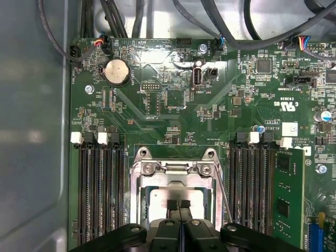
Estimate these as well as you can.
**Range to the surface at (x=133, y=140)?**
17.4 cm

**The surface at (x=105, y=95) and the surface at (x=41, y=223): distance?**
10.4 cm

**What's nearer the camera in this picture, the surface at (x=30, y=221) or the grey cpu cover at (x=137, y=201)?**
the surface at (x=30, y=221)

**Tell me: the surface at (x=113, y=162) or the surface at (x=36, y=8), which is nearer the camera?**
the surface at (x=36, y=8)

**Please tell me the depth of the surface at (x=41, y=223) as seen from the camera.**
14.1 cm

**does the camera sit more than 8 cm from the surface at (x=228, y=174)**
yes

**Where along the depth axis is the surface at (x=105, y=95), counting from the camera?**
17.4 cm

